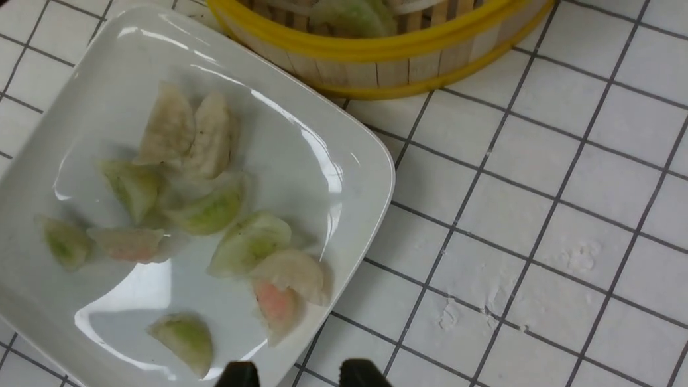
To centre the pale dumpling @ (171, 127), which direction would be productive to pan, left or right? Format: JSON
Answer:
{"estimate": "left"}
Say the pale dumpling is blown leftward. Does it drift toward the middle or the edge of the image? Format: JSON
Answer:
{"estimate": "the edge"}
